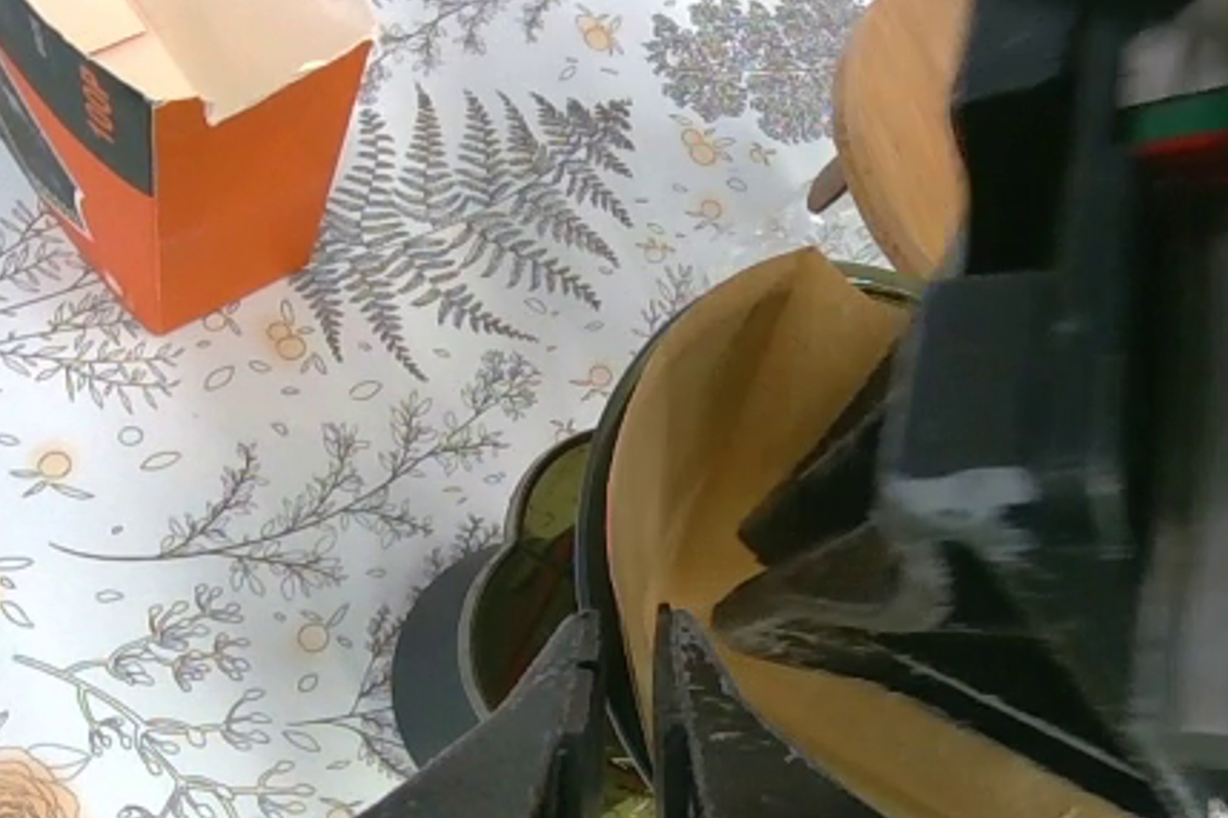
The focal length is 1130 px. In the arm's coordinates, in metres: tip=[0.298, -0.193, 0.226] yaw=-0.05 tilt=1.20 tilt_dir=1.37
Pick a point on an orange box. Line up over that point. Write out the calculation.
Orange box: pixel (156, 24)
Where the gripper would land: (626, 645)
Offset right in the image ≈ -0.090 m
Offset up in the image ≈ 0.228 m
Image right, in the arm's axes = (cos(yaw), sin(yaw)) = (cos(-0.05), sin(-0.05)) = (0.999, -0.050)
Image up, in the arm's axes = (-sin(yaw), cos(yaw)) = (0.050, 0.999)
Move = offset right × image right + offset up × image up = -0.090 × (0.999, -0.050) + 0.228 × (0.050, 0.999) = (-0.079, 0.232) m
New position = tip + move = (0.298, -0.193) + (-0.079, 0.232) = (0.219, 0.039) m
Length of the move = √((-0.079)² + 0.232²) = 0.245 m
Already lined up (within 0.02 m)? 0.245 ≥ 0.02, so no
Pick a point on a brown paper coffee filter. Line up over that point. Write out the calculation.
Brown paper coffee filter: pixel (748, 378)
Where the gripper would land: (626, 645)
Offset right in the image ≈ 0.027 m
Offset up in the image ≈ 0.049 m
Image right, in the arm's axes = (cos(yaw), sin(yaw)) = (cos(-0.05), sin(-0.05)) = (0.999, -0.050)
Image up, in the arm's axes = (-sin(yaw), cos(yaw)) = (0.050, 0.999)
Move = offset right × image right + offset up × image up = 0.027 × (0.999, -0.050) + 0.049 × (0.050, 0.999) = (0.029, 0.048) m
New position = tip + move = (0.298, -0.193) + (0.029, 0.048) = (0.327, -0.145) m
Length of the move = √(0.029² + 0.048²) = 0.056 m
Already lined up (within 0.02 m)? 0.056 ≥ 0.02, so no
